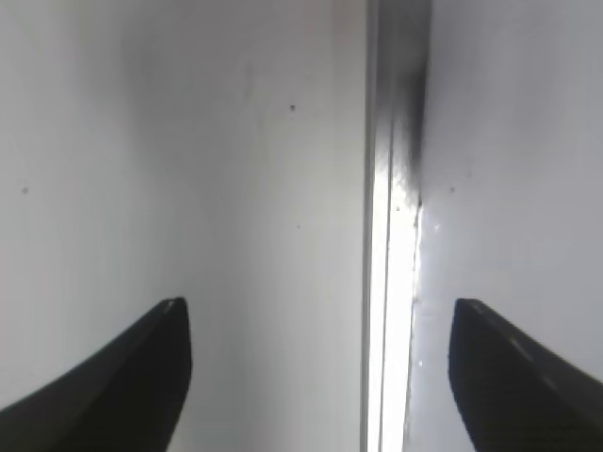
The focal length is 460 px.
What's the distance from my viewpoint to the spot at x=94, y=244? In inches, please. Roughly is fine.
8 inches.
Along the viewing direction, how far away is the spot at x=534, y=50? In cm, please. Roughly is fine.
16 centimetres.
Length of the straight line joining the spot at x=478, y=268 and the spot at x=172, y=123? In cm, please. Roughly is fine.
13 centimetres.
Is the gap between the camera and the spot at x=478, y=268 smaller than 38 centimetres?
Yes.
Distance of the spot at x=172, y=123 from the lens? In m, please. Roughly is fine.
0.18 metres.
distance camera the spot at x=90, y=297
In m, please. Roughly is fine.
0.21 metres.
